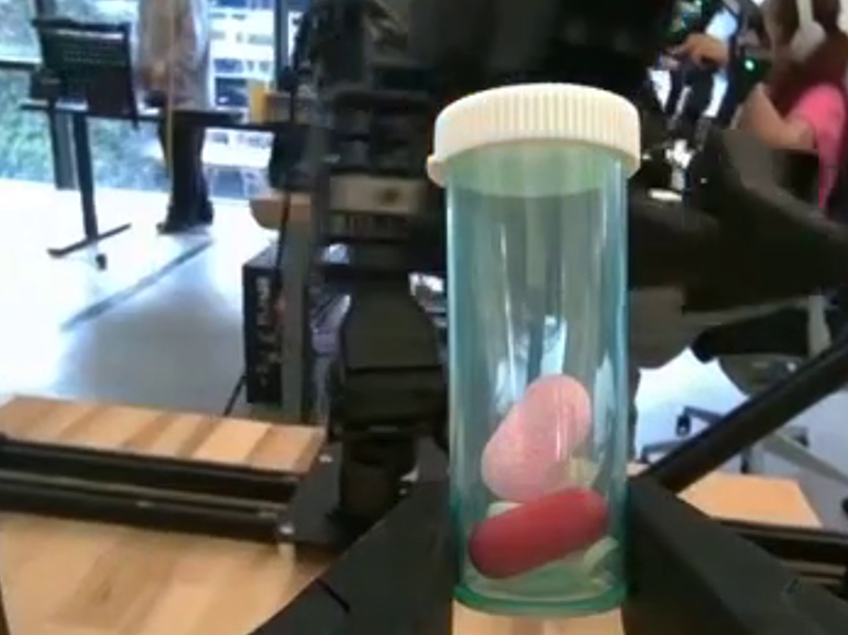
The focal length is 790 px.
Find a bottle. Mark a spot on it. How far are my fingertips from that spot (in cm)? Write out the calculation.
Where the fingertips would meet: pixel (528, 520), depth ≈ 11.0 cm
Bottle: pixel (531, 164), depth ≈ 9.5 cm
Forward = object depth − fingertip depth = 9.5 − 11.0 = -1.5 cm
Right of the fingertips ≈ -0.1 cm
Down from the fingertips ≈ -4.5 cm
Straight-line distance = √(forward² + right² + down²) = √((-1.5)² + (-0.1)² + (-4.5)²) = 4.7 cm
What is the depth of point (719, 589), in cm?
7.2
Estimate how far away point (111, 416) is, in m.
0.743
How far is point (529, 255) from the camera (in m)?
0.096
